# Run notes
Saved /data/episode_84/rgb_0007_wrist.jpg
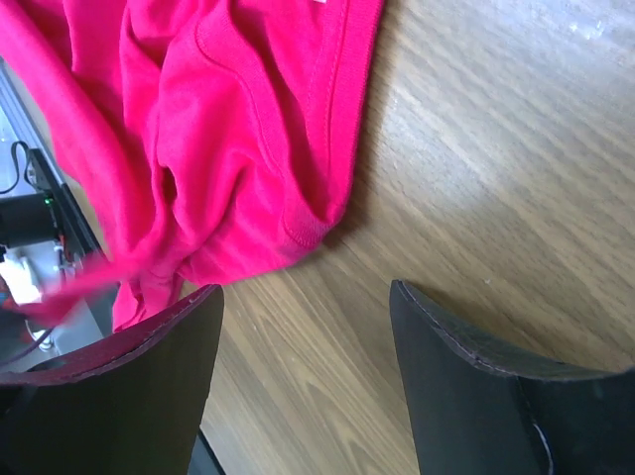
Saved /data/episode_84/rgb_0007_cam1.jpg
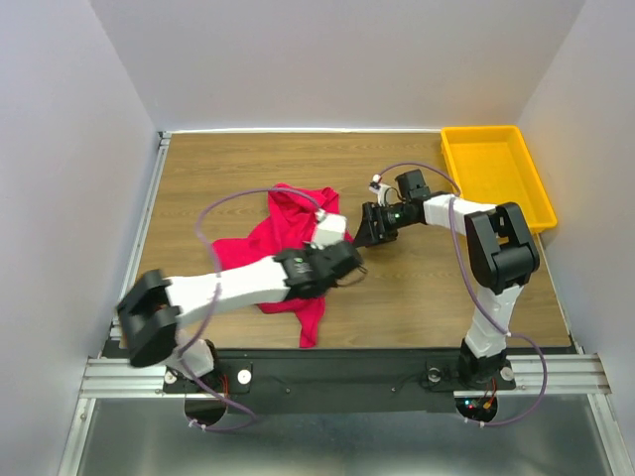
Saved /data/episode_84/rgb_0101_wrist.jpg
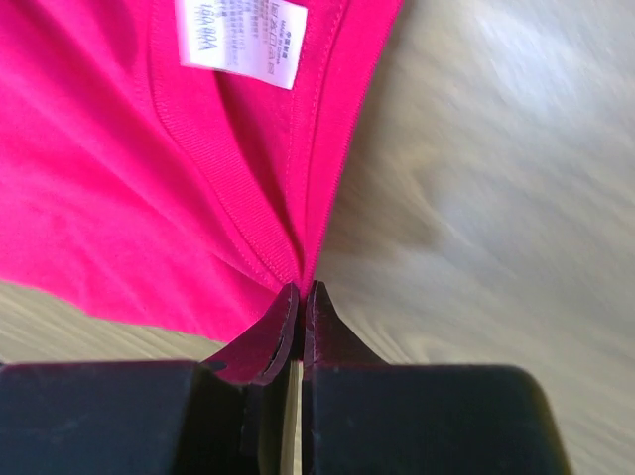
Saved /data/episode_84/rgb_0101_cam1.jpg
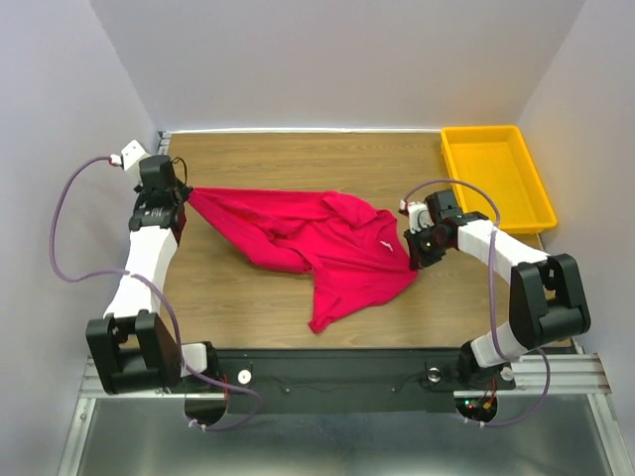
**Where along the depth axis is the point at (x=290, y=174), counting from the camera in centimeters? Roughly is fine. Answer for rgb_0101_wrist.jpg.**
15 centimetres

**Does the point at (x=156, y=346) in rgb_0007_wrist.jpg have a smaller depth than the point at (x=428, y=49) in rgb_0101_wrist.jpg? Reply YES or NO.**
YES

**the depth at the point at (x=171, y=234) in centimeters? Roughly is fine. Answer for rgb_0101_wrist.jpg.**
17 centimetres

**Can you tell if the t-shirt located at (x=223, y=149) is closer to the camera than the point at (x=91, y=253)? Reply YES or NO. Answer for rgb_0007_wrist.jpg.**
YES

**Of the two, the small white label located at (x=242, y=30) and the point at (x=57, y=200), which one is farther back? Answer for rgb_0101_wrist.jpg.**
The point at (x=57, y=200)

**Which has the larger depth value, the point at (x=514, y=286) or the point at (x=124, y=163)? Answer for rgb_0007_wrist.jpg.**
The point at (x=124, y=163)

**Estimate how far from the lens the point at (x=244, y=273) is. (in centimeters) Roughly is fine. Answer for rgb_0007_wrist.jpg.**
21 centimetres

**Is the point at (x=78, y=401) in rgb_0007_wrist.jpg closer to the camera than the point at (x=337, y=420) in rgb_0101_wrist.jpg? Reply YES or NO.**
NO

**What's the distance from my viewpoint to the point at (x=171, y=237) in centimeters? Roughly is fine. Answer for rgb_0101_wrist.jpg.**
17 centimetres

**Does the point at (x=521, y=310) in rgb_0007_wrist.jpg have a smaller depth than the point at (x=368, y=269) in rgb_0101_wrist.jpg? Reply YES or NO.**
YES

